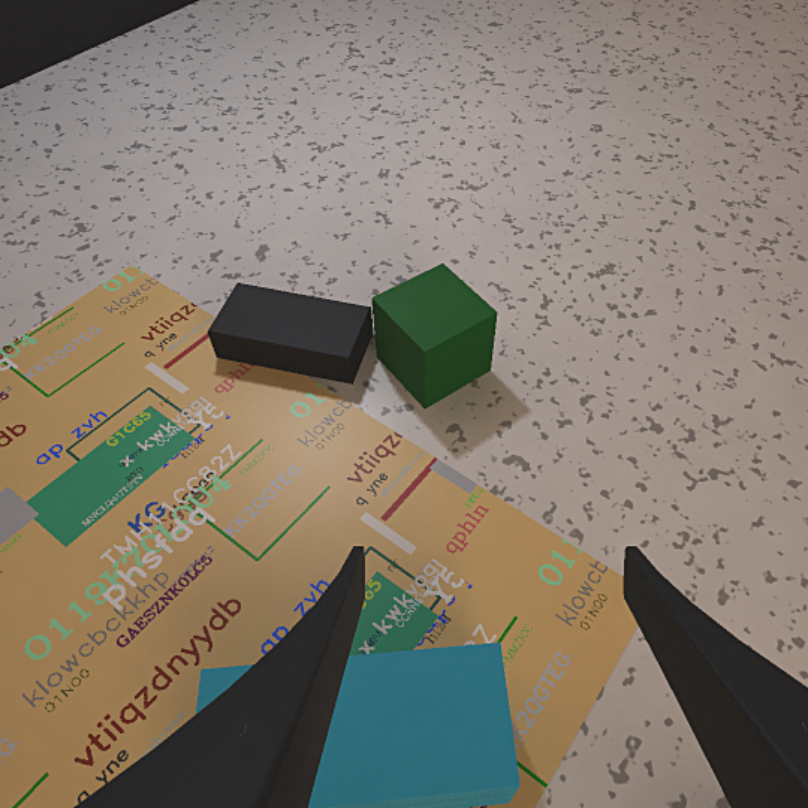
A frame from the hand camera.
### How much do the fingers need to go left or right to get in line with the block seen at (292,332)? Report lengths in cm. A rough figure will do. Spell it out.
left: eleven centimetres

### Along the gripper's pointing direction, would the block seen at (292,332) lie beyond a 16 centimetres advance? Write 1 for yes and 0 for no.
1

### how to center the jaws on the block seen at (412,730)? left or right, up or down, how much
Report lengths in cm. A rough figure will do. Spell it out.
left: three centimetres; down: ten centimetres

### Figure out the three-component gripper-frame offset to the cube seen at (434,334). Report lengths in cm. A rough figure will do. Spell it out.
left: two centimetres; up: four centimetres; forward: twenty-three centimetres

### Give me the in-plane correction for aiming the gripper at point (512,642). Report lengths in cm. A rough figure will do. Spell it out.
right: two centimetres; down: ten centimetres

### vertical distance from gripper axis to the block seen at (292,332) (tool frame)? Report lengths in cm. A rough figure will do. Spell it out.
up: four centimetres

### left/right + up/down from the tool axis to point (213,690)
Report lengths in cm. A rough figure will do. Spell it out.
left: ten centimetres; down: nine centimetres

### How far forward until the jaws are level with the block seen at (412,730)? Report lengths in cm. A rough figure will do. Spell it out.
eight centimetres

